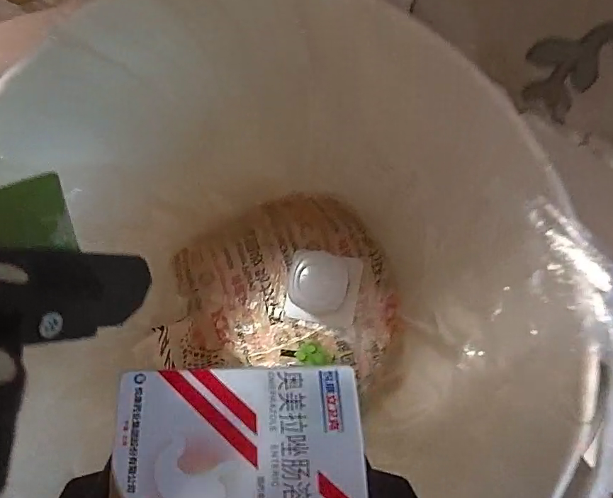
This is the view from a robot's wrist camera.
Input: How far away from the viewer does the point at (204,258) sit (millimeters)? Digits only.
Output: 378
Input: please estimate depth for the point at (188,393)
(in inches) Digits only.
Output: 3.4
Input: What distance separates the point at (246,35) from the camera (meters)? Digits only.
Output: 0.159
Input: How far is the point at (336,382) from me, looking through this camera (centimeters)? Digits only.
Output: 9.3
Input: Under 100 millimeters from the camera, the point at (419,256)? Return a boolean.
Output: false
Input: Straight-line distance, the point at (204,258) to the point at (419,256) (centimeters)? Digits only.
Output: 20.1
